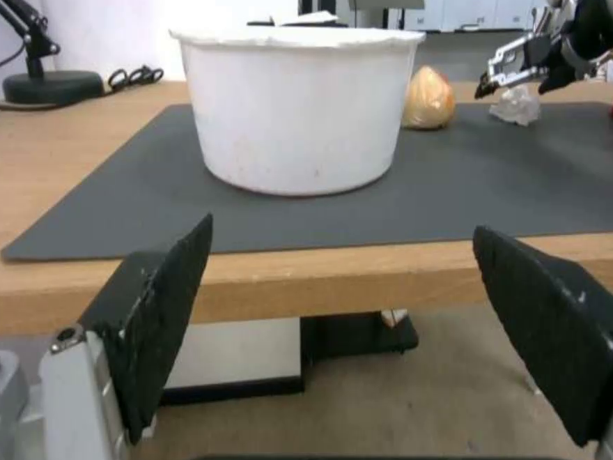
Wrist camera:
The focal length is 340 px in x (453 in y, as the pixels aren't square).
Operator: 2 meters: is the point at (441, 382) farther than that from the camera? Return a boolean.
Robot: False
Operator: 0.5 meters: is the point at (510, 430) farther than that from the camera? Return a boolean.
Robot: True
Operator: 0.5 meters: is the point at (359, 409) farther than that from the camera? Return a boolean.
Robot: True
Operator: 0.7 meters: is the point at (219, 422) farther than that from the camera? Return a boolean.
Robot: True
Operator: 0.3 meters: is the point at (238, 12) farther than that from the camera? Return a boolean.
Robot: True
